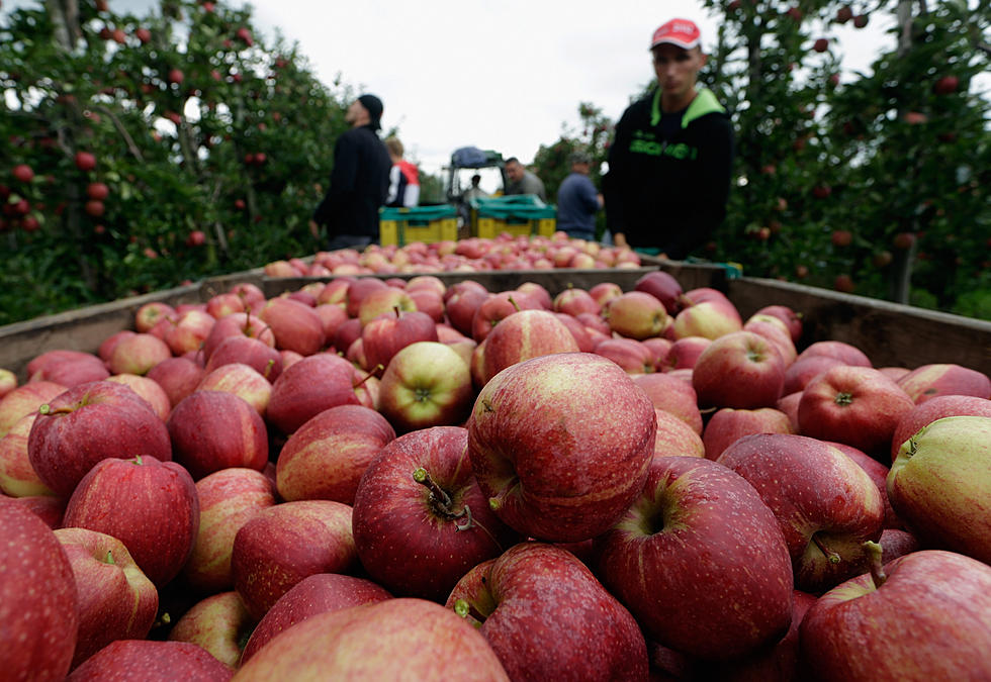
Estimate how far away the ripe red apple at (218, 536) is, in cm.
32.2
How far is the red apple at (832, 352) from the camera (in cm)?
48.8
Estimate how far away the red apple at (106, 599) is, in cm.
22.0
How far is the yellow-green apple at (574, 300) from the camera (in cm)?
69.3
